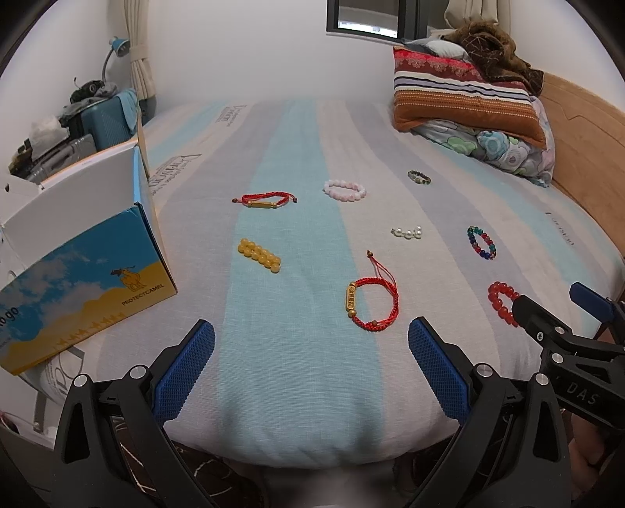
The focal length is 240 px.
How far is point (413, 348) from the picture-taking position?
102mm

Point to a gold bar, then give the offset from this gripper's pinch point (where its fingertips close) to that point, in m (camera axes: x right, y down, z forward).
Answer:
(351, 299), offset (0.042, 0.008, 0.109)

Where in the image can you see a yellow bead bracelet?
(260, 255)

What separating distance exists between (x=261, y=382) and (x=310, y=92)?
1.281 meters

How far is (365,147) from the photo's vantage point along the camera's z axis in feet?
2.047

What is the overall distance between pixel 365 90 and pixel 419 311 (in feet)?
4.074

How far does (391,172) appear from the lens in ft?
1.623

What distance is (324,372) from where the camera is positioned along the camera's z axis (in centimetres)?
19.0

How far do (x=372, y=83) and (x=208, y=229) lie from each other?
1.209 meters

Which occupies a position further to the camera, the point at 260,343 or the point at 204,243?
the point at 204,243

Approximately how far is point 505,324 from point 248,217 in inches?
14.81

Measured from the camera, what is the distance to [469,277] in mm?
270

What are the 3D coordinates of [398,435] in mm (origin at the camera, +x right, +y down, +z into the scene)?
(73, 148, 150)

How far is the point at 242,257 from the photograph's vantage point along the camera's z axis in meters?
0.279

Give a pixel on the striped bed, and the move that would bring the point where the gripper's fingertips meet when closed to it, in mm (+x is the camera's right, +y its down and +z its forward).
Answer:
(297, 156), offset (-30, -269, 399)

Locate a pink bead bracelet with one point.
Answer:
(344, 190)

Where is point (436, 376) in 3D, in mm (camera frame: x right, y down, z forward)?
(49, 46, 76)

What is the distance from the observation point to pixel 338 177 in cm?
44.8

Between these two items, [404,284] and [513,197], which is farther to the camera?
[513,197]

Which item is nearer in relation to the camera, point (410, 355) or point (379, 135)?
point (410, 355)

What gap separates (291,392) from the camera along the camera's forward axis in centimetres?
17.6
